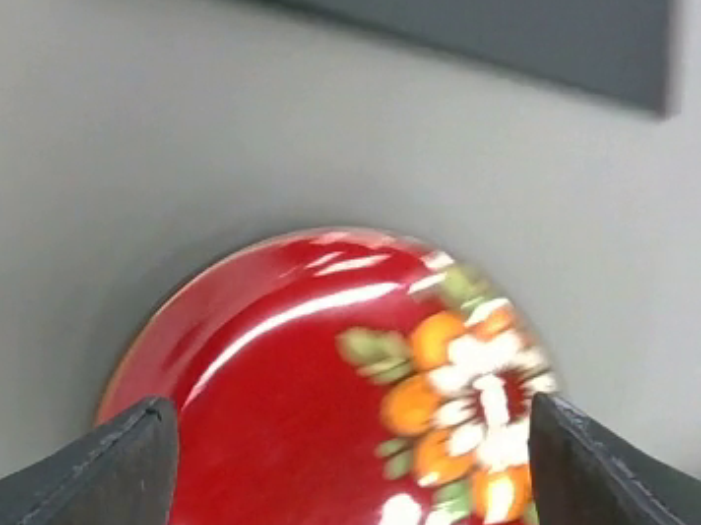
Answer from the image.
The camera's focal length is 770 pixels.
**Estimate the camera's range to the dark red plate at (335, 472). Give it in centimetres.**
About 23.9 centimeters.

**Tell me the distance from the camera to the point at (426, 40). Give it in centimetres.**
About 28.1 centimeters.

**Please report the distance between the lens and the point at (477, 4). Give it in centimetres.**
About 29.1 centimeters.

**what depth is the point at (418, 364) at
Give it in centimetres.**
About 25.2 centimeters.

